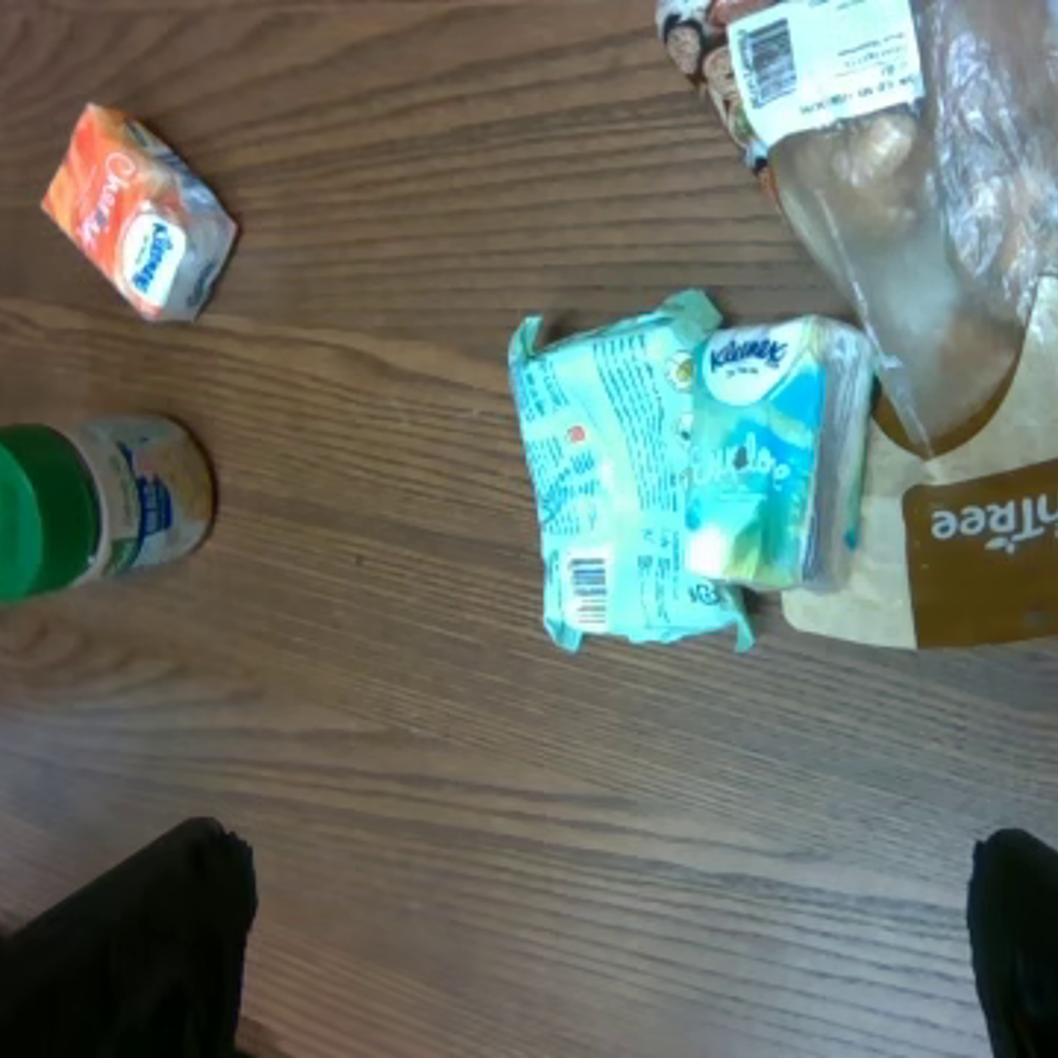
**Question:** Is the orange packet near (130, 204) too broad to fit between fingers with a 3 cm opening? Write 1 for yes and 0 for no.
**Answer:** 1

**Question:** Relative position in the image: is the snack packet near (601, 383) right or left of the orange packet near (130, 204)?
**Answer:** right

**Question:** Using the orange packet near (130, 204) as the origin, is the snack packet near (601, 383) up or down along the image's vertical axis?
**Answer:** down

